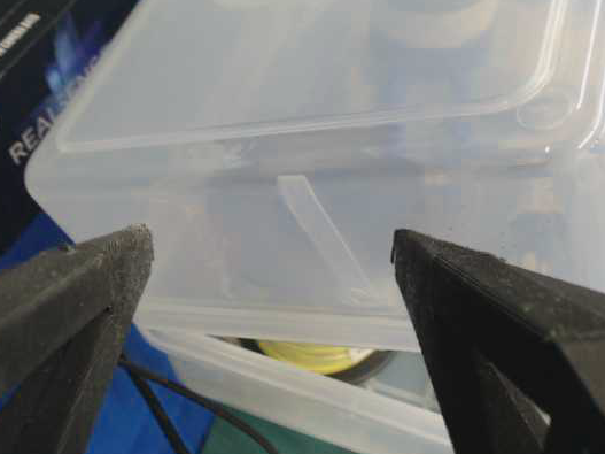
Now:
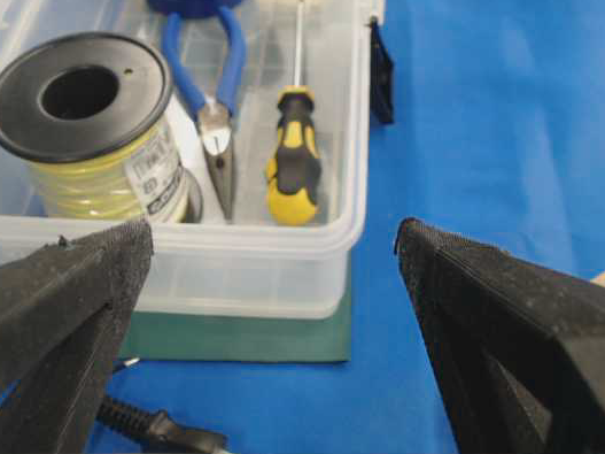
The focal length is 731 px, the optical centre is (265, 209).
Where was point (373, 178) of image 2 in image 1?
hidden
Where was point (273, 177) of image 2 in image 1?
hidden
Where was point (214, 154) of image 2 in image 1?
hidden
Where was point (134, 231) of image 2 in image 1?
on the gripper
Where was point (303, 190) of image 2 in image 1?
hidden
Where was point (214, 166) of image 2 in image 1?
hidden
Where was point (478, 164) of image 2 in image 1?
out of view
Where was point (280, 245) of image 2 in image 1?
out of view
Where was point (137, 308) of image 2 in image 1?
[316, 442]
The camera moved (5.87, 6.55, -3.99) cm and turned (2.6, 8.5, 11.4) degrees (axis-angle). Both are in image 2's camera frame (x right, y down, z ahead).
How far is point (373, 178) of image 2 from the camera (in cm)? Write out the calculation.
In image 1: hidden, so can't triangulate
Depth by eye: about 39.5 cm
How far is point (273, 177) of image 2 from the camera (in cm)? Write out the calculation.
In image 1: hidden, so can't triangulate
Depth by eye: about 36.5 cm
